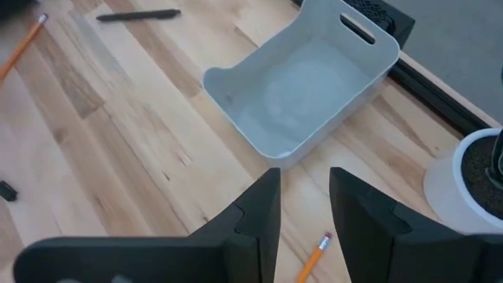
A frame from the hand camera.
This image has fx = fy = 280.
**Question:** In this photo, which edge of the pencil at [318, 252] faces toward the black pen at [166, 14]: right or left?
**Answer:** left

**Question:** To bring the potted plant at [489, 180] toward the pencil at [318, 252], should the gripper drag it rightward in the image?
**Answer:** no

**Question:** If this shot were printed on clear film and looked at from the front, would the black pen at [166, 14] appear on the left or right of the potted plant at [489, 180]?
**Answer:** left

